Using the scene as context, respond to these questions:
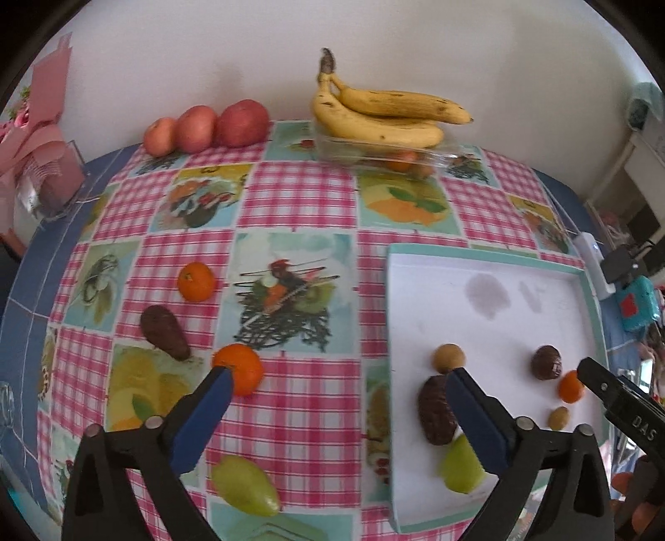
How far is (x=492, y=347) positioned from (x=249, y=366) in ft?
0.690

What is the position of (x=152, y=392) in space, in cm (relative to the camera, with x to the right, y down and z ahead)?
(-16.4, 8.8, 17.1)

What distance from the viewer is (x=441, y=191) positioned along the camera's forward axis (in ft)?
0.961

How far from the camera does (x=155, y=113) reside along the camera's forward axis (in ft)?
0.985

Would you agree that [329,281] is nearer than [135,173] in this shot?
Yes

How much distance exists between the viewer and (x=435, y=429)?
15.7cm

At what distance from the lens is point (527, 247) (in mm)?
259

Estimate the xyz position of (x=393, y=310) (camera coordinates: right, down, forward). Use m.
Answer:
(0.048, 0.015, 0.215)

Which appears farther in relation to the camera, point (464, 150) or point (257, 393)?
point (464, 150)

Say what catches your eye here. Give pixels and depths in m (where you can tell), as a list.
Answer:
- pink gift bag (42,137)
- green pear (245,485): 0.124 m
- dark avocado (164,327): 0.174 m
- clear plastic box (387,156)
- dark wrinkled fruit (545,362): 0.174 m

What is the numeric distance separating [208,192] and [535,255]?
42.1cm

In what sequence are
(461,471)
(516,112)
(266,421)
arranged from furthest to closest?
(516,112), (266,421), (461,471)

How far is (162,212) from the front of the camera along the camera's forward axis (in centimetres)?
25.1

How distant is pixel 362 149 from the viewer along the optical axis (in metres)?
0.252

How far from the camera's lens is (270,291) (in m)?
0.221

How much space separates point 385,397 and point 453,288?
0.397ft

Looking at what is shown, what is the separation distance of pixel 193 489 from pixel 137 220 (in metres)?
0.309

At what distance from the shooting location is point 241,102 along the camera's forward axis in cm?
27.8
